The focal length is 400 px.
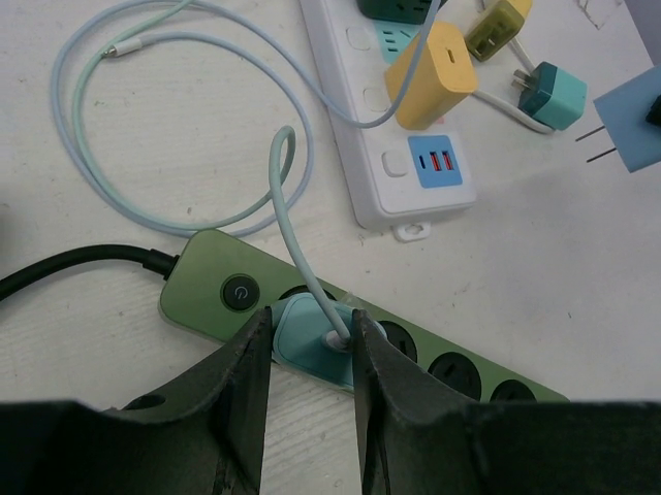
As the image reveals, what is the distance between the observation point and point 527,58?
0.353m

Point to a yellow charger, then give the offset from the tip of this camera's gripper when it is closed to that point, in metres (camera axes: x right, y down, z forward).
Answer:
(431, 74), offset (0.057, -0.116, 0.060)

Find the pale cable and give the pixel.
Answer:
[281,186]

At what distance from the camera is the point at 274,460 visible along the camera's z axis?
0.645 feet

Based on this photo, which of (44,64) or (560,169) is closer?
(44,64)

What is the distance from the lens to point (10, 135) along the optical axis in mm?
180

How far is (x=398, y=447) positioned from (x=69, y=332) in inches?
6.56

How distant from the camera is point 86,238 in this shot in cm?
18.4

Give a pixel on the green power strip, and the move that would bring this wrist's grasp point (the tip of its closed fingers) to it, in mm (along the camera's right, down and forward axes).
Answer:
[207,276], offset (-48, -13, 27)

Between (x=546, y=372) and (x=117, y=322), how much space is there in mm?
276

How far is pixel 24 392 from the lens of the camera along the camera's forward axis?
0.532 ft

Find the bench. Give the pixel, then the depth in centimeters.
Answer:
(537, 267), 30.6 centimeters

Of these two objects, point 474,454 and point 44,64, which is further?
point 44,64

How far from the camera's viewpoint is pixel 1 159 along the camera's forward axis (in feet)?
0.579

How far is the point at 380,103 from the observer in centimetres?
23.7

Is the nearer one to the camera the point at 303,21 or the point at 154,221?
the point at 154,221

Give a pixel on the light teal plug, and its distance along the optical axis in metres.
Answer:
[310,348], 0.142 metres

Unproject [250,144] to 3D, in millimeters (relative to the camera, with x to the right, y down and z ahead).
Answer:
(-49, -60, 229)

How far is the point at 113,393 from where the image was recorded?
175 mm

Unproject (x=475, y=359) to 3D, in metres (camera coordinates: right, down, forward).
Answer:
(0.078, 0.061, 0.225)

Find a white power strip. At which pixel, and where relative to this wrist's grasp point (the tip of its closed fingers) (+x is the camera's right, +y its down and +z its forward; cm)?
(413, 196), offset (5.2, -5.6, 8.4)

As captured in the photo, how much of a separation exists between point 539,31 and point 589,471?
0.454 m

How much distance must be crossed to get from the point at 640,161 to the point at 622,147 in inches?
0.40
